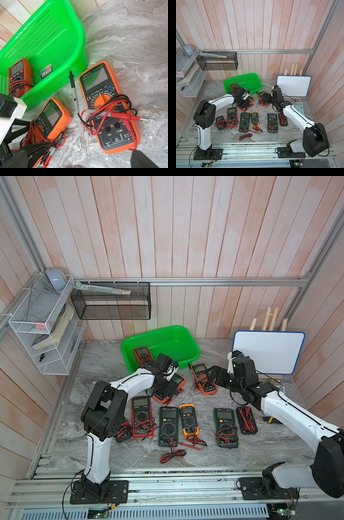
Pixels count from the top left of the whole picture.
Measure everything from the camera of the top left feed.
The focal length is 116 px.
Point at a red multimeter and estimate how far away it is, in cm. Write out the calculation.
Position in the image: (19, 74)
Edge pixels: (8, 78), (32, 77)
Span in the image = √((32 - 8)² + (78 - 77)²) = 24 px
Actual span ≈ 8.7 cm
Depth = focal length × actual span / span in the image = 116 × 8.7 / 24 = 42.0 cm
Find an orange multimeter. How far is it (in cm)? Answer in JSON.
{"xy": [53, 113], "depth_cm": 28.5}
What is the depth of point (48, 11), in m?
0.366
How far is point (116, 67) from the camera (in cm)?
28.9
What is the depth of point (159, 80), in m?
0.234
